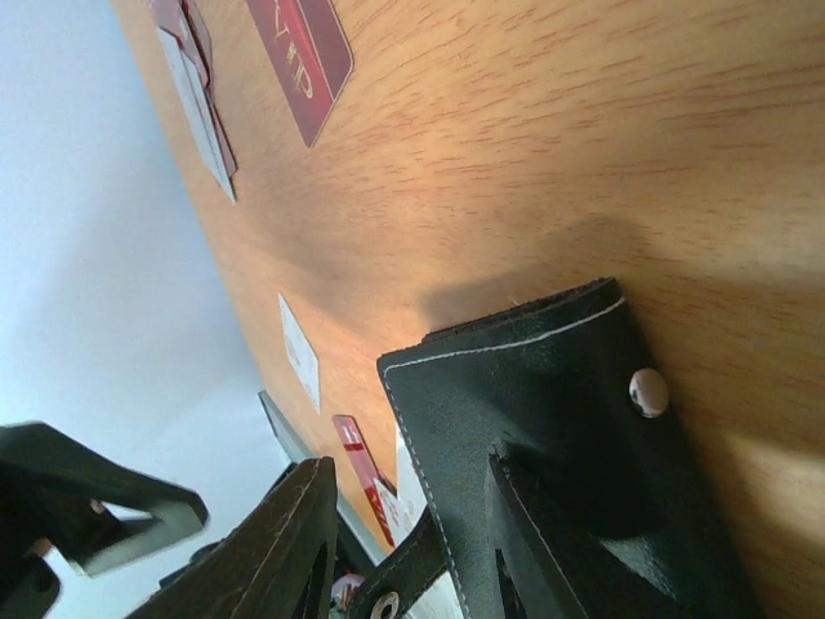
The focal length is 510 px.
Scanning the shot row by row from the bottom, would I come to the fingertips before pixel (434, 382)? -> Yes.
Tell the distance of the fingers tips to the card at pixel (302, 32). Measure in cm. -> 11.9 cm.
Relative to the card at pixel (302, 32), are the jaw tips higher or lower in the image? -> Lower.
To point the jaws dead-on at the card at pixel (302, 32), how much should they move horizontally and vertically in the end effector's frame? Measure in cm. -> 3.0 cm left, 7.9 cm up.
